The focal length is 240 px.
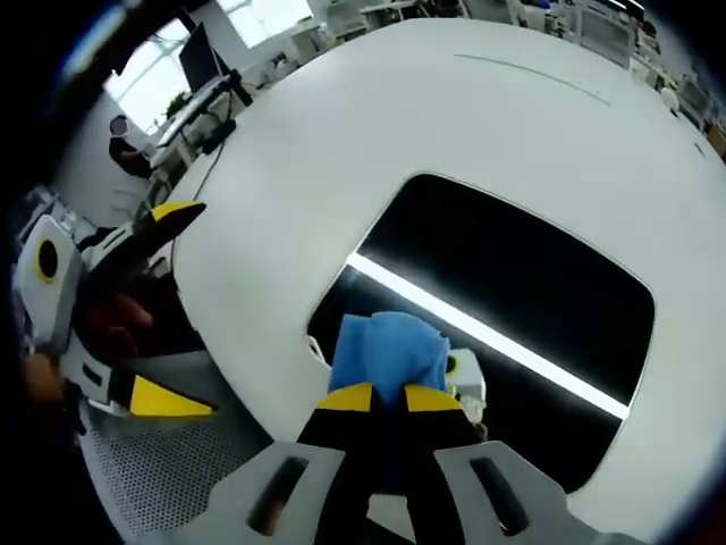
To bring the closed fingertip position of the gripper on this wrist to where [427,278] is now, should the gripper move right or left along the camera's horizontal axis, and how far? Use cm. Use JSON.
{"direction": "right", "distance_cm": 2.0}

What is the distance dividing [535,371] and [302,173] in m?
0.27

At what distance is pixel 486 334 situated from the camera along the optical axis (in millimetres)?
126

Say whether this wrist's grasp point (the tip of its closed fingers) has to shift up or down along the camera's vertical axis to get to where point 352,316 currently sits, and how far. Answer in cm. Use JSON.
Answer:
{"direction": "up", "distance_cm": 3.3}

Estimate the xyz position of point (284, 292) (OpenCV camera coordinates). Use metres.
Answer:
(-0.075, 0.012, 0.181)

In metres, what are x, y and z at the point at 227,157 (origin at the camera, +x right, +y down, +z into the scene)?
(-0.273, -0.219, 0.332)

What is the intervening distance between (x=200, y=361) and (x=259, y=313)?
8.6 cm

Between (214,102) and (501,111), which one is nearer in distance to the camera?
(501,111)

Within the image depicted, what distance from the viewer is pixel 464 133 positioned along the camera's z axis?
0.19m

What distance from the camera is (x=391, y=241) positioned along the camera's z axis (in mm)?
164

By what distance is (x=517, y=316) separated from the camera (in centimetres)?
12.4

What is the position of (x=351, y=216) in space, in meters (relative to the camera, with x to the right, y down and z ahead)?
(-0.021, -0.050, 0.189)

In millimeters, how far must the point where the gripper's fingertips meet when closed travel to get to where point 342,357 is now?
33

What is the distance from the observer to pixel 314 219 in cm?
20.0

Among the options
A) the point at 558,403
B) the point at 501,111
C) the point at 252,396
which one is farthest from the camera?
the point at 501,111

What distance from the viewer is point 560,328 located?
0.11 metres

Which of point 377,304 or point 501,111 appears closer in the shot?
point 377,304

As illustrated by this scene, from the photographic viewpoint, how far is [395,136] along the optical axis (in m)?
0.21

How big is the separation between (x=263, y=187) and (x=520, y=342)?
0.950 feet

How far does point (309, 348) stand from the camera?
0.15 m

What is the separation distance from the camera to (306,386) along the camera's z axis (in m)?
0.15

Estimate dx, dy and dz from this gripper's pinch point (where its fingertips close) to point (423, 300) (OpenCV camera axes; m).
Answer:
(0.017, -0.041, 0.016)

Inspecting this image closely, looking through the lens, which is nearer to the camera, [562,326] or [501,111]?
[562,326]

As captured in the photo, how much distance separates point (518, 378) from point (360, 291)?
11.4 centimetres

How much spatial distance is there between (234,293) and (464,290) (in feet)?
0.65

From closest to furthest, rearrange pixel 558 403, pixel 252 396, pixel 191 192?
1. pixel 558 403
2. pixel 252 396
3. pixel 191 192

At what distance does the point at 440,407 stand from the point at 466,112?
274 mm
